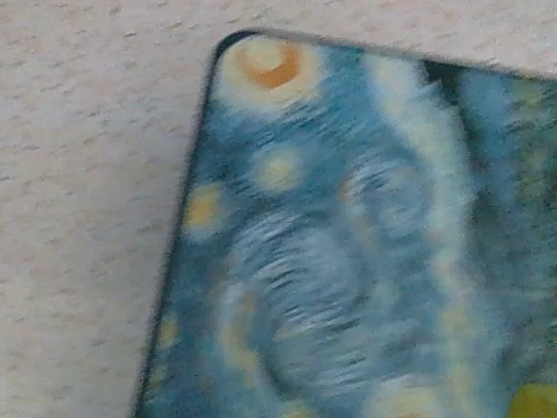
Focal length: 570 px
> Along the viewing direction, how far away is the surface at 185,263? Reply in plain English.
Somewhere near 0.153 meters.
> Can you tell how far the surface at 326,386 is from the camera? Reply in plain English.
Somewhere near 0.146 meters.
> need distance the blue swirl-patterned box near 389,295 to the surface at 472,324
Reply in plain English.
Estimated: 0.023 meters.
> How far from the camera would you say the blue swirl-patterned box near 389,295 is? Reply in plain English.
The depth is 0.157 meters.
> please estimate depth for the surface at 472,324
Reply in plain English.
Its depth is about 0.157 meters.
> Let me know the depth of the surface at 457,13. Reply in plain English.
About 0.290 meters.
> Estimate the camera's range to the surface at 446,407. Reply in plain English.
About 0.149 meters from the camera.
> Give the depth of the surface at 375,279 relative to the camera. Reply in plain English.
Roughly 0.158 meters from the viewpoint.
